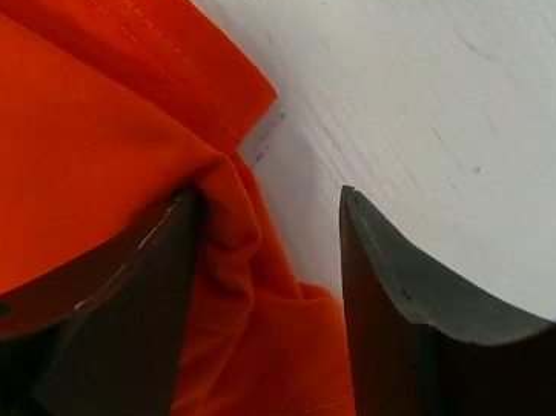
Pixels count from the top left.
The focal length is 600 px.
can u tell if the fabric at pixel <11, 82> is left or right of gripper left
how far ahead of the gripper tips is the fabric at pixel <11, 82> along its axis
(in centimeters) 1.6
